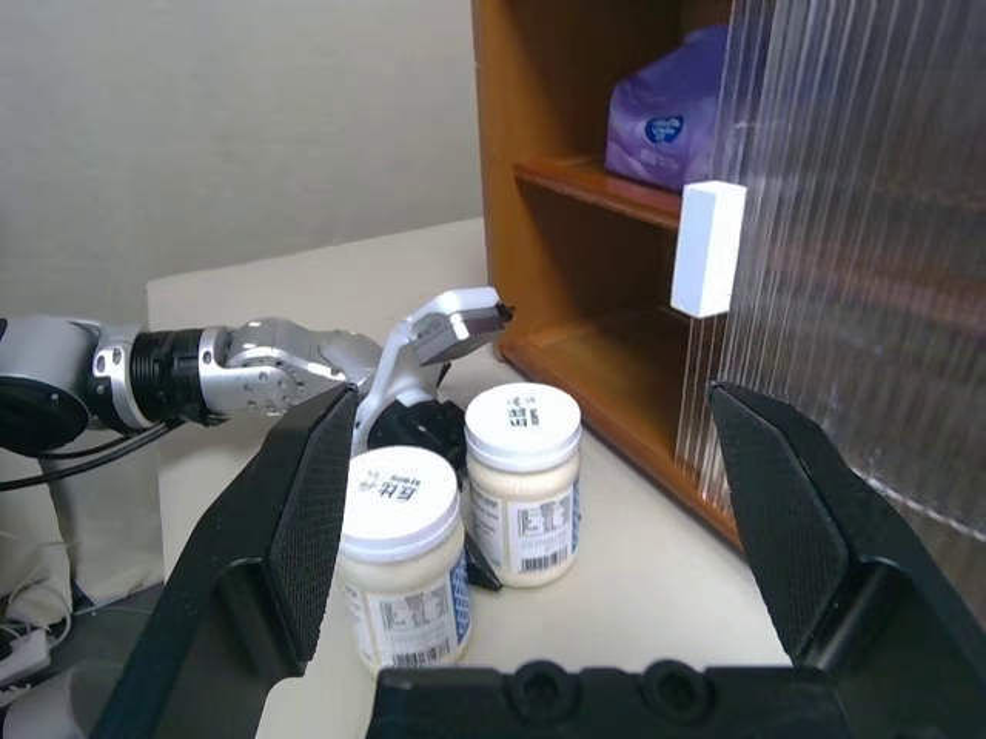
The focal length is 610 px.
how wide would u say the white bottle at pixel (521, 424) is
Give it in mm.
52
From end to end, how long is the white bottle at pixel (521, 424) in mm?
102
